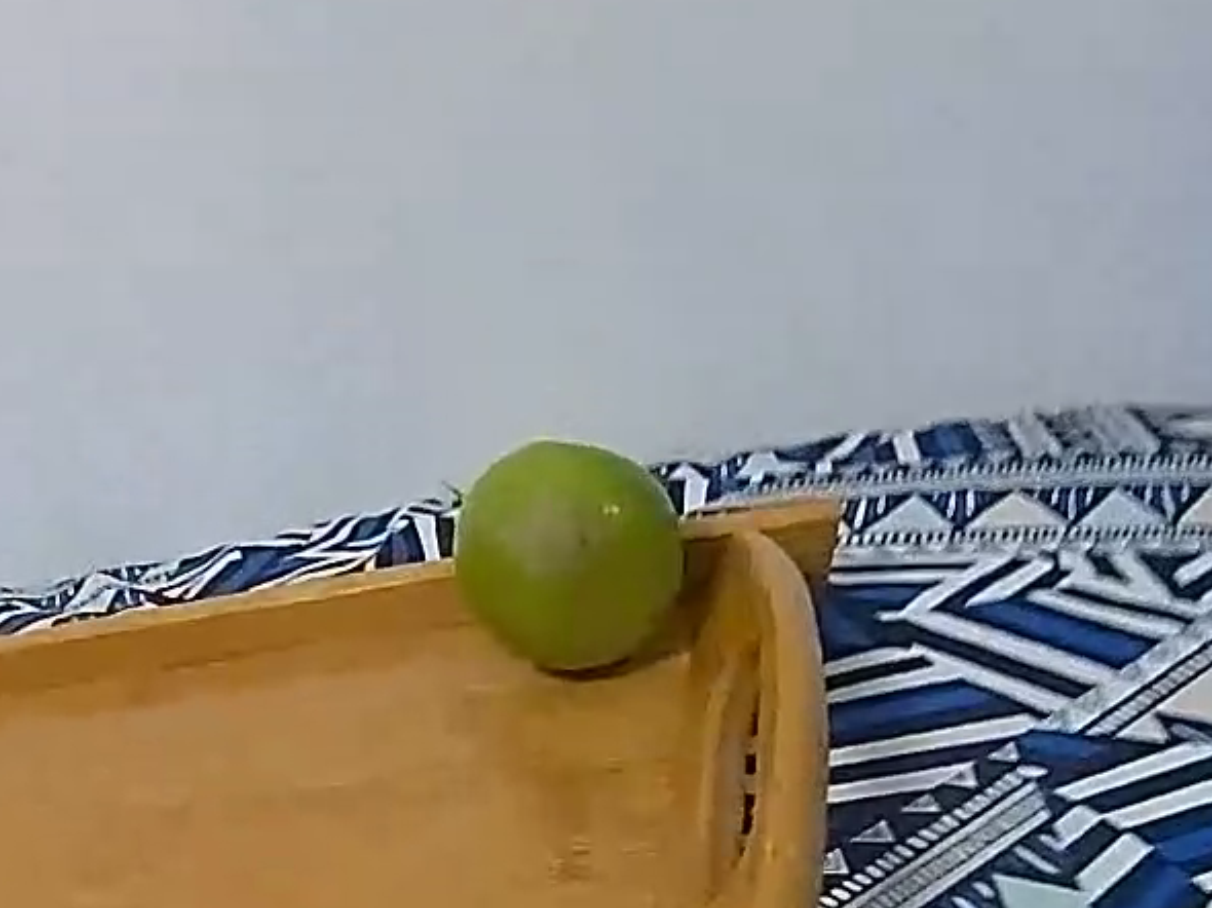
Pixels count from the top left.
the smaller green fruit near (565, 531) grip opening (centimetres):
5.9
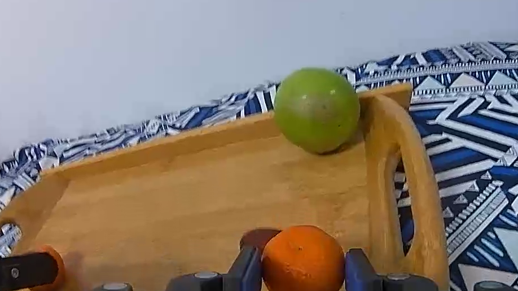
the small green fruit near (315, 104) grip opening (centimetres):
5.8
